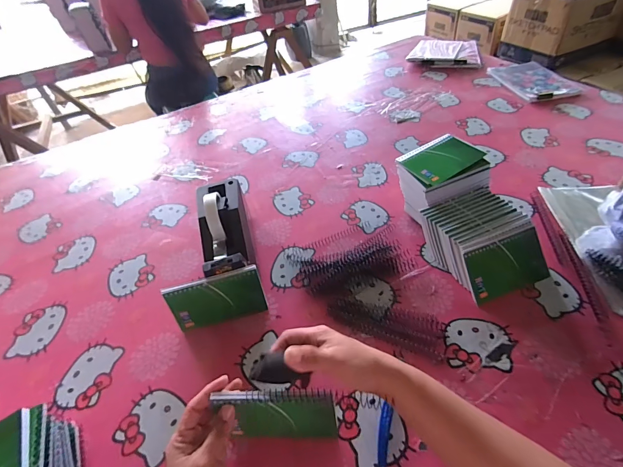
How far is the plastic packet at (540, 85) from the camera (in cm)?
97.7
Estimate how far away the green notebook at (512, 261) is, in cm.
48.8
